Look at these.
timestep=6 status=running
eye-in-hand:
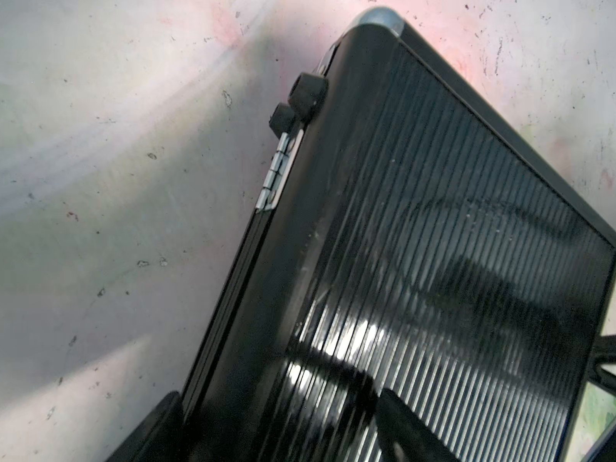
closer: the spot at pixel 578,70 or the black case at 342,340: the black case at 342,340
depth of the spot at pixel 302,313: 3.3 inches
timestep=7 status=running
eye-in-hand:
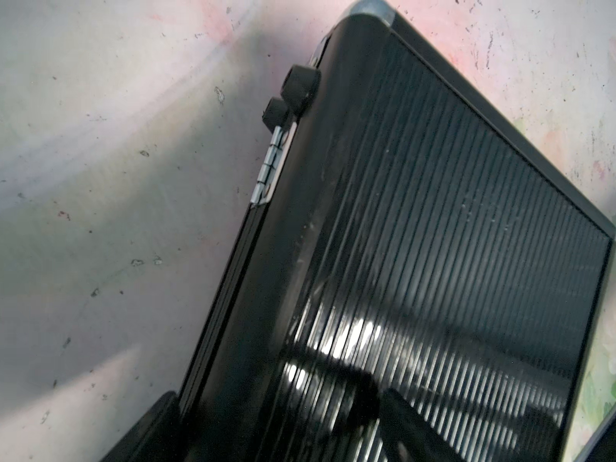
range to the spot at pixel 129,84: 4.3 inches
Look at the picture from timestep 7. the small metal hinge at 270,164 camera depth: 4.0 inches
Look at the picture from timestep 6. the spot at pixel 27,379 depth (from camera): 3.7 inches
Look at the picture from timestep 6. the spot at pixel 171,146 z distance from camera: 4.6 inches
